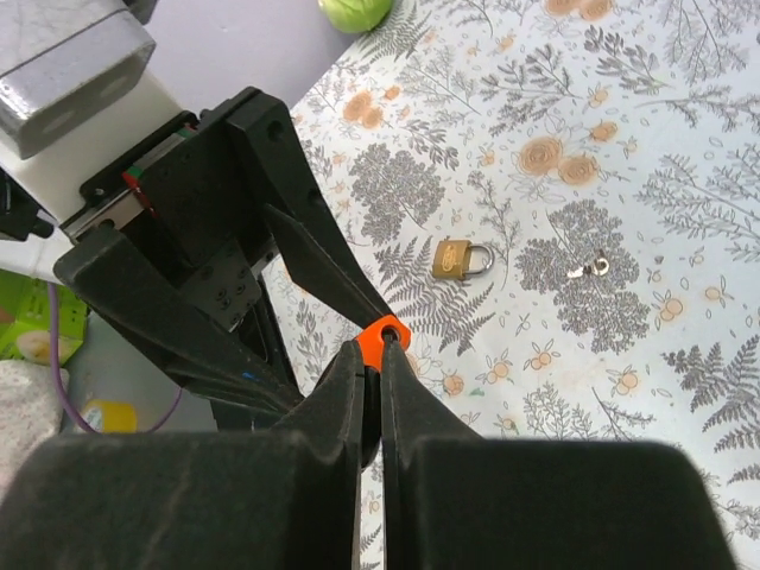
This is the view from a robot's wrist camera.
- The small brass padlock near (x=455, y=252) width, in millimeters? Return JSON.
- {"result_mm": 37}
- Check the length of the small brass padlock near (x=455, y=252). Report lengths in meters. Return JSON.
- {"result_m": 0.055}
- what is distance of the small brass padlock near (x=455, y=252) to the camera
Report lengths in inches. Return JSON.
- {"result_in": 16.9}
